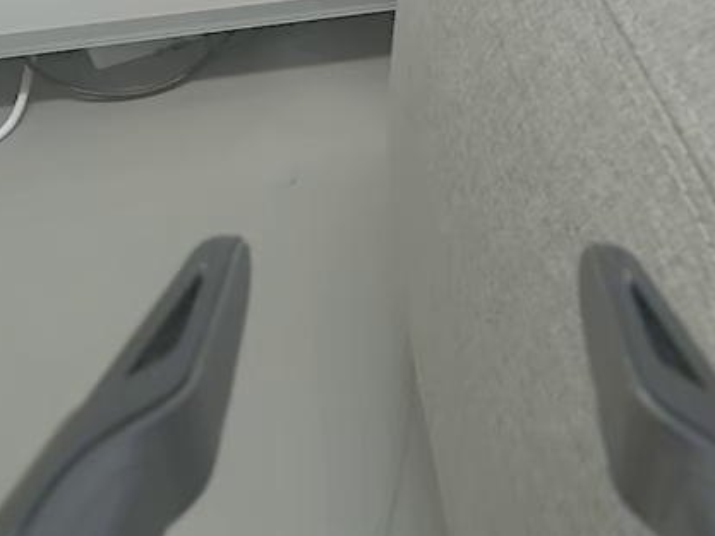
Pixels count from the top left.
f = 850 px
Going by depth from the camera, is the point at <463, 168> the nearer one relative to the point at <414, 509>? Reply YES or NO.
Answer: YES.
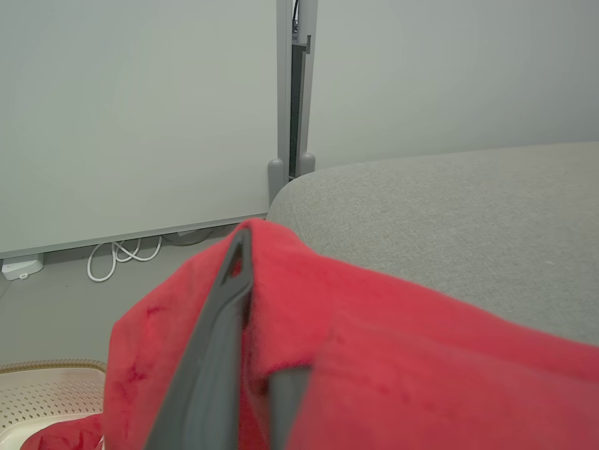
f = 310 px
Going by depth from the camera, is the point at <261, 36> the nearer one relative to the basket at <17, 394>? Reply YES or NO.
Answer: NO.
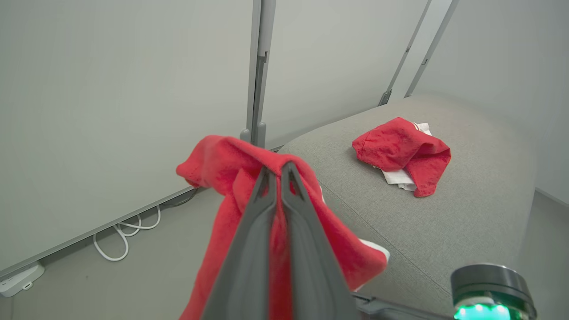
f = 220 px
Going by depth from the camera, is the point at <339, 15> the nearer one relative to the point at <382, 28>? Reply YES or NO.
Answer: YES.
